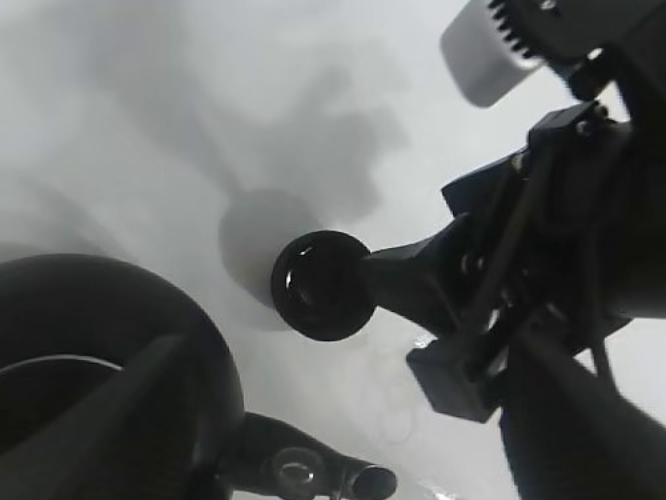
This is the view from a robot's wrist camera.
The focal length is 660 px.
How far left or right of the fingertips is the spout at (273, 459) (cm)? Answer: About 2.5 cm to the left, I think.
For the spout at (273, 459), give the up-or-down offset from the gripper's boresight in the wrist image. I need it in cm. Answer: Offset is 9.6 cm down.
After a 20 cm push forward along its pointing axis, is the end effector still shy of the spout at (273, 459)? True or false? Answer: False.
